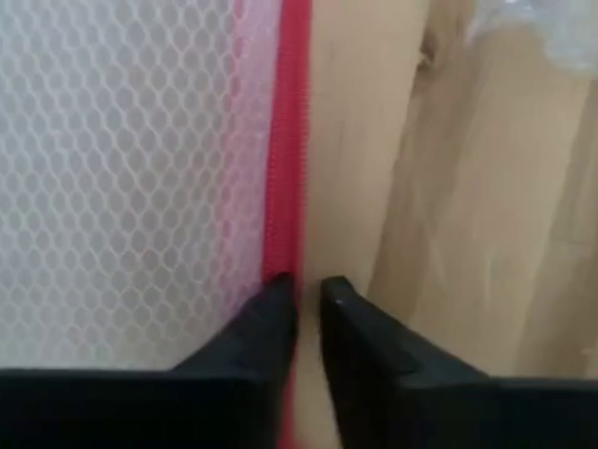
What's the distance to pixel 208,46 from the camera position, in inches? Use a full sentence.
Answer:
From where the picture was taken, pixel 208,46 is about 3.5 in away.
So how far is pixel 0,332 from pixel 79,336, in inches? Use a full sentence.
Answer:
The direct distance between pixel 0,332 and pixel 79,336 works out to 0.8 in.
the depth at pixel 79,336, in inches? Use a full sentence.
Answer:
Pixel 79,336 is at a depth of 3.9 in.
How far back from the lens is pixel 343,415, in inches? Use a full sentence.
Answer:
The camera sees pixel 343,415 at a depth of 3.3 in.
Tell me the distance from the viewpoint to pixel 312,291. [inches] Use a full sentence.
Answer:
The estimated depth of pixel 312,291 from the camera is 3.8 in.
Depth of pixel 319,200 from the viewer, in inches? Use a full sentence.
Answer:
The z-distance from the camera to pixel 319,200 is 3.7 in.
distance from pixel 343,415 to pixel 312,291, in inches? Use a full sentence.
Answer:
Between pixel 343,415 and pixel 312,291, the distance is 1.1 in.
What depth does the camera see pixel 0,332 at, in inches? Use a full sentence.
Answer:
The camera sees pixel 0,332 at a depth of 3.8 in.
